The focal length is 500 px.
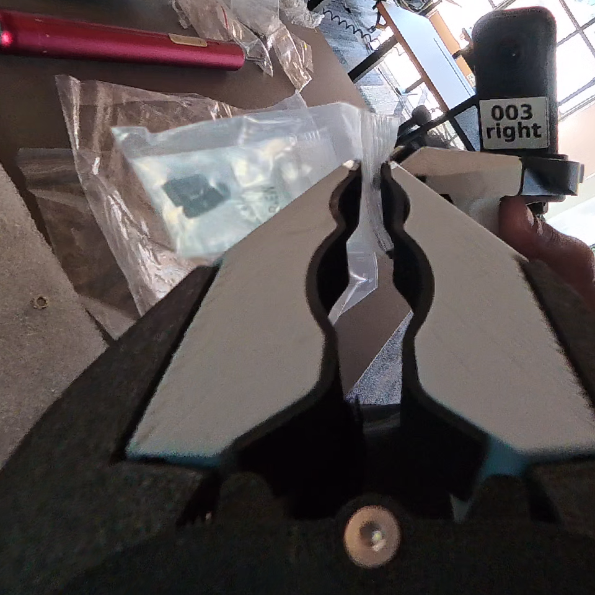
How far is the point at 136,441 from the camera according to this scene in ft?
0.240

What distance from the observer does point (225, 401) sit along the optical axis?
76mm

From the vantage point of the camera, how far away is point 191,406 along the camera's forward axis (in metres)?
0.076

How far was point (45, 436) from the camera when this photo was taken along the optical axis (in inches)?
2.98
